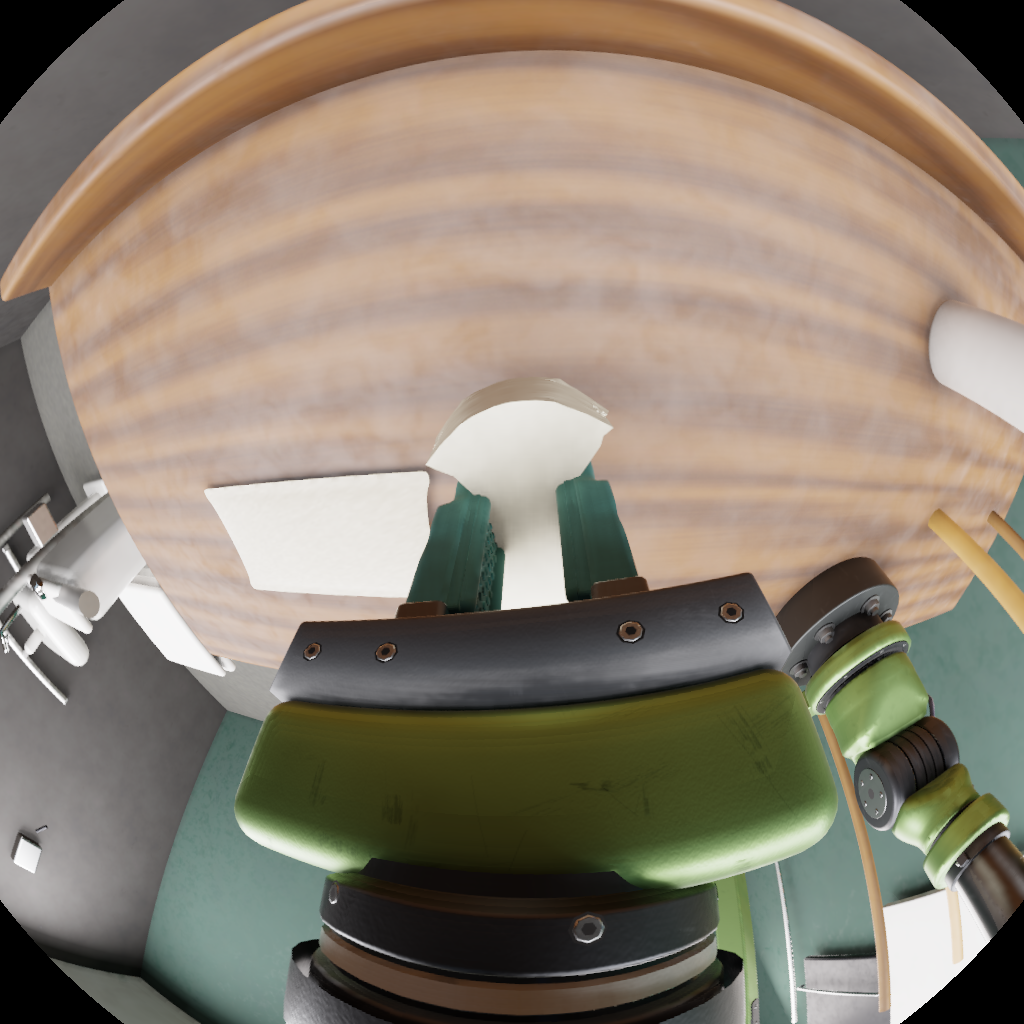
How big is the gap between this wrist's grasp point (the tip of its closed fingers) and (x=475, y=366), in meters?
0.105

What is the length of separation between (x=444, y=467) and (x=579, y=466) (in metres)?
0.042

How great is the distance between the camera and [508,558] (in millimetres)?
140

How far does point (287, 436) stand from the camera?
0.247 m

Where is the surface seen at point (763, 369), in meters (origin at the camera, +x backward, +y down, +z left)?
(-0.206, -0.094, -0.166)

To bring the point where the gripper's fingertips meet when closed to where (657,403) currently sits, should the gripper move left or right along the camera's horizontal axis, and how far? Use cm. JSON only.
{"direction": "right", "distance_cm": 8.5}

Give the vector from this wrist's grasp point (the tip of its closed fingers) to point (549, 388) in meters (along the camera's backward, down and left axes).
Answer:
(0.031, -0.029, -0.005)

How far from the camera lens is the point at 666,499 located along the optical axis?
10.42 inches

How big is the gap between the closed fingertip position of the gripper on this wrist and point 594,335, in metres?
0.113

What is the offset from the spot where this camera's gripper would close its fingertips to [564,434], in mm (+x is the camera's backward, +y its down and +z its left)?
(39, -12, -9)

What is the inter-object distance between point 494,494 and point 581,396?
0.046 meters

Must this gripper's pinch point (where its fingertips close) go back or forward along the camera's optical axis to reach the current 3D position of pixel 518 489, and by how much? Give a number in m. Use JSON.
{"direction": "back", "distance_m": 0.027}

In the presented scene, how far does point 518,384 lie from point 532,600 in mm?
85

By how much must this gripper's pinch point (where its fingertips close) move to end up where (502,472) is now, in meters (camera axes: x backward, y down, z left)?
(0.031, -0.001, 0.010)

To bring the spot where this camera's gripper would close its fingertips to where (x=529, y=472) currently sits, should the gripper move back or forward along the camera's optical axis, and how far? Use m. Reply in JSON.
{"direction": "back", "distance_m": 0.030}

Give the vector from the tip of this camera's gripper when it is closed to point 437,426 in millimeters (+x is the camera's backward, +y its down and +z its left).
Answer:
(-89, -43, 55)

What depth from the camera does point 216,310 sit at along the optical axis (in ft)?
0.628

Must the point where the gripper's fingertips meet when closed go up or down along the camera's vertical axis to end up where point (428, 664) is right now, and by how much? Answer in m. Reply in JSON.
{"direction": "down", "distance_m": 0.038}

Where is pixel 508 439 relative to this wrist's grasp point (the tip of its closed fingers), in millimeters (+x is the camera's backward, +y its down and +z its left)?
(36, -11, 8)

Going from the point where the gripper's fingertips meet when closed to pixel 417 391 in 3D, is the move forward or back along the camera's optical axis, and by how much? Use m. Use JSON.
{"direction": "forward", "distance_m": 0.076}
